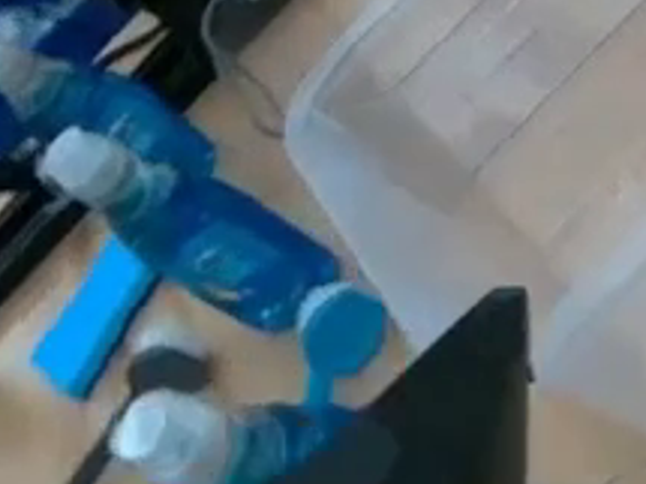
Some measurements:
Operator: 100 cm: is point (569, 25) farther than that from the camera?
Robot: no
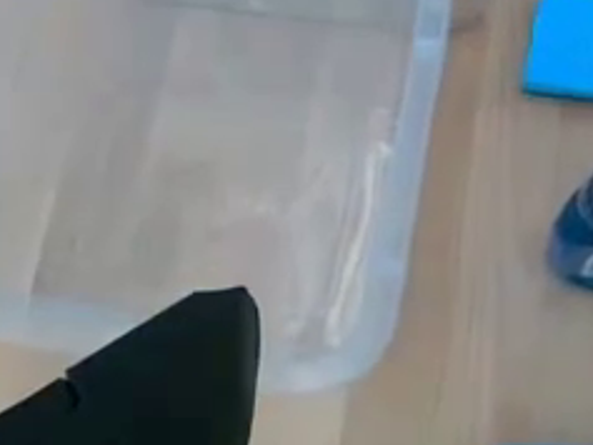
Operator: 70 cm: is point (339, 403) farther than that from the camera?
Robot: no
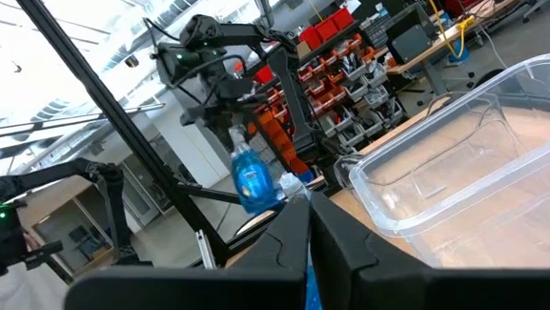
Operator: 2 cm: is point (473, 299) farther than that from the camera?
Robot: yes
